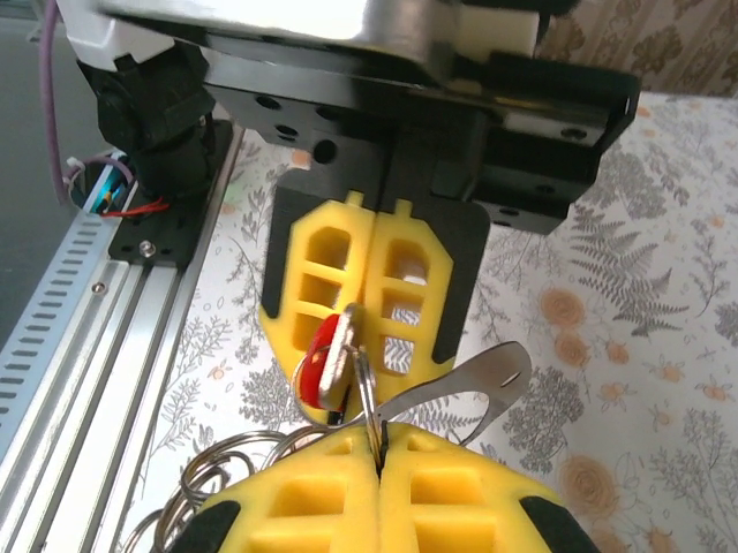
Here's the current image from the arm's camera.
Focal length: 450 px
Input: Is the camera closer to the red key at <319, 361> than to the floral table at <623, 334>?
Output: yes
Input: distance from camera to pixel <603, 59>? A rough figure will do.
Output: 651 mm
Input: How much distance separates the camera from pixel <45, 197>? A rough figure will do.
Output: 435 mm
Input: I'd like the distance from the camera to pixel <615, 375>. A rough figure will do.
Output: 363 mm
